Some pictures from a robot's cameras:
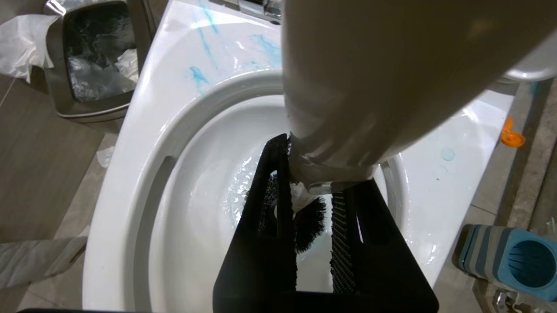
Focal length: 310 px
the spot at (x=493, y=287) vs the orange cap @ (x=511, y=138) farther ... the spot at (x=493, y=287)
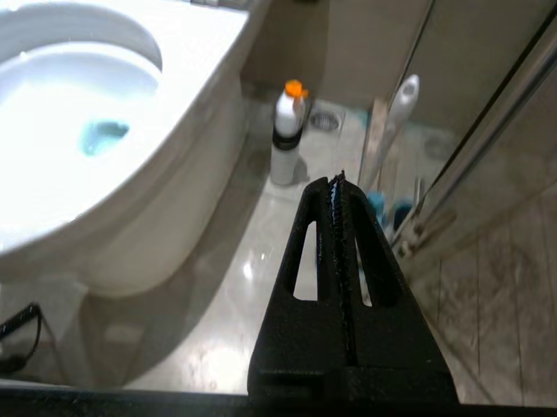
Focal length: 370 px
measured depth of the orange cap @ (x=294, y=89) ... 68 centimetres
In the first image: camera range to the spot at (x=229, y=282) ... 7 centimetres
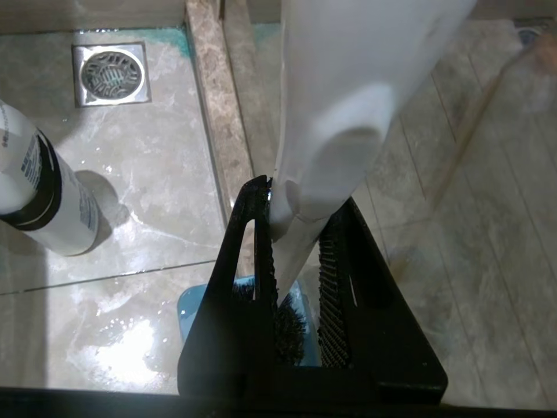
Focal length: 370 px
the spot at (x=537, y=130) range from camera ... 63 centimetres
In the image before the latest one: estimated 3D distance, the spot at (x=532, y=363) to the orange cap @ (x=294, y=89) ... 69 centimetres
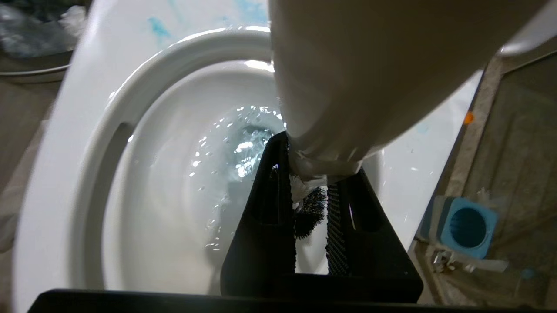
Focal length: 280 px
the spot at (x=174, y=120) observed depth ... 36 centimetres
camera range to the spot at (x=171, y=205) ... 39 centimetres
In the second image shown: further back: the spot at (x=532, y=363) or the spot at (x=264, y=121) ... the spot at (x=264, y=121)
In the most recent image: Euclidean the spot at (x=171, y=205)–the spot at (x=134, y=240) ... 7 centimetres
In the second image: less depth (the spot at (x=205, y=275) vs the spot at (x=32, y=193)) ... the spot at (x=32, y=193)
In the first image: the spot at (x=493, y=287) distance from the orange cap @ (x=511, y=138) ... 37 centimetres
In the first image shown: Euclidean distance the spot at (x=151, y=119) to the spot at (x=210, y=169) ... 12 centimetres
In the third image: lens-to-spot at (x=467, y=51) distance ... 67 centimetres
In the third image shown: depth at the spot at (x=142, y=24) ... 54 centimetres
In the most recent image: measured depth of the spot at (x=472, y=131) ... 70 centimetres
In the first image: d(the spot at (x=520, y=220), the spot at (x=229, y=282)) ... 79 centimetres
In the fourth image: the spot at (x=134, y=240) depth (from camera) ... 34 centimetres
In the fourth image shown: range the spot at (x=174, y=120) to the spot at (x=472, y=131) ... 70 centimetres
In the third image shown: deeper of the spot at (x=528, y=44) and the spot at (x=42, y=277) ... the spot at (x=528, y=44)
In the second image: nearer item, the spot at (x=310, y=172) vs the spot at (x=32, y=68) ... the spot at (x=32, y=68)
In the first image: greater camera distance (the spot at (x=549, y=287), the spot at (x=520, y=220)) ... the spot at (x=520, y=220)
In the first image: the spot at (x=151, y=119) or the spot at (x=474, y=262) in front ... the spot at (x=151, y=119)
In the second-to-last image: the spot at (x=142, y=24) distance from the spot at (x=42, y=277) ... 38 centimetres
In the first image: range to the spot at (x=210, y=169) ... 45 centimetres
